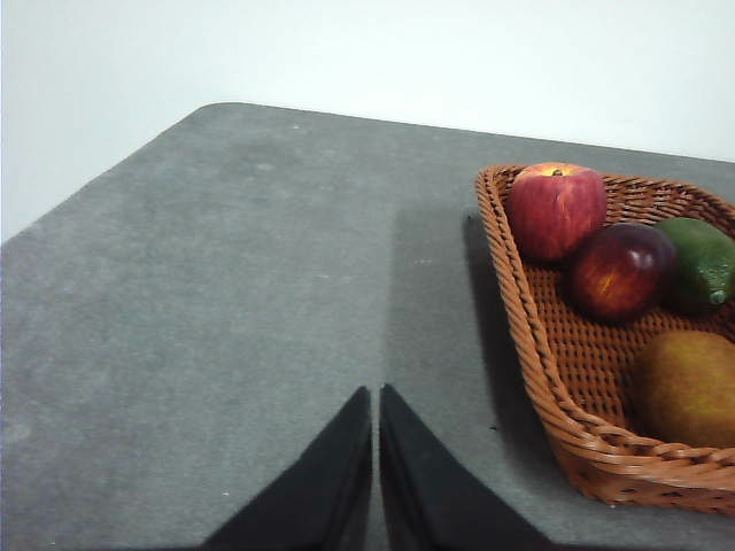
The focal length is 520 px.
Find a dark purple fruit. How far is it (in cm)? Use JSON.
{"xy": [620, 270], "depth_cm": 31.2}
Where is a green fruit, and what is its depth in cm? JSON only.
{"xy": [701, 262], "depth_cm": 33.1}
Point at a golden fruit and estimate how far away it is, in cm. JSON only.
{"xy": [689, 389], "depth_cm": 24.1}
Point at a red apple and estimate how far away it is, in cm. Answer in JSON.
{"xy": [557, 209], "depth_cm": 35.6}
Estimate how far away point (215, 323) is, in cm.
31.7
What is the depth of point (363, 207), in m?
0.472
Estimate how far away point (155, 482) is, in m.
0.224
